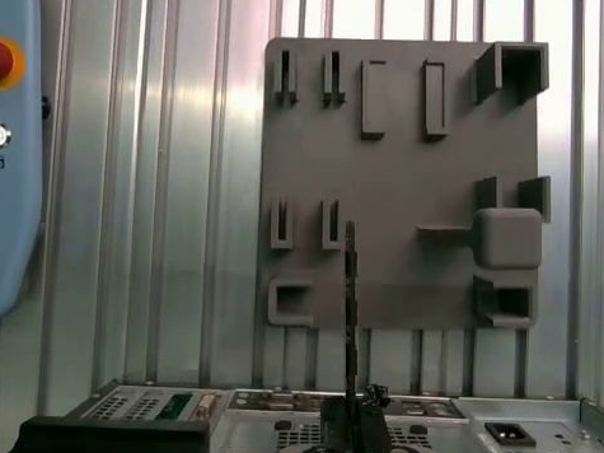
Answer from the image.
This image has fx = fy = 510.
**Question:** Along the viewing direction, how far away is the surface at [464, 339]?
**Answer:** I'd say 38.0 cm.

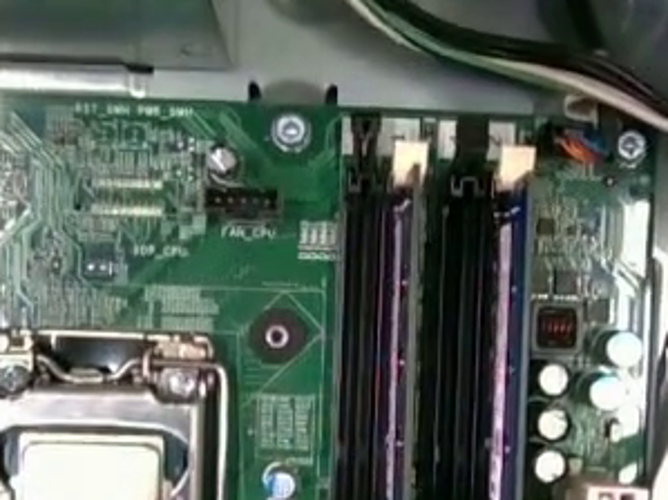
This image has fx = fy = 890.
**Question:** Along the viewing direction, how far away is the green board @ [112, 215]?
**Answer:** I'd say 19.1 cm.

